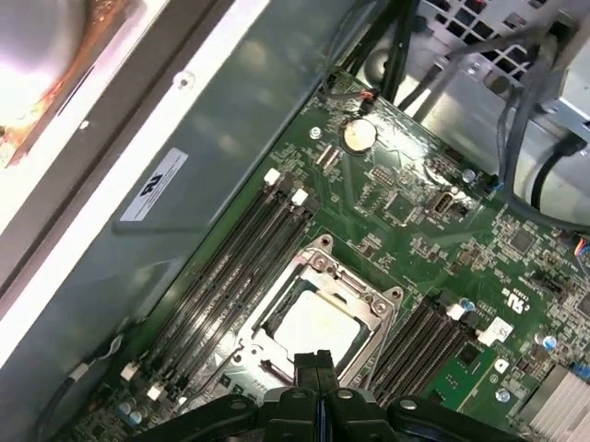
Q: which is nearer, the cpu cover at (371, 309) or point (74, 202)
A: point (74, 202)
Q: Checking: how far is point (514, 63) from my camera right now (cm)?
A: around 22.4 cm
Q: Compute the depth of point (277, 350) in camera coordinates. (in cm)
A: around 22.7 cm
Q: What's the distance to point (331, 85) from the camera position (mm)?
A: around 227 mm
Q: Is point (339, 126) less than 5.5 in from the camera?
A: no
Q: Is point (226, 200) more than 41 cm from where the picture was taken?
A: no
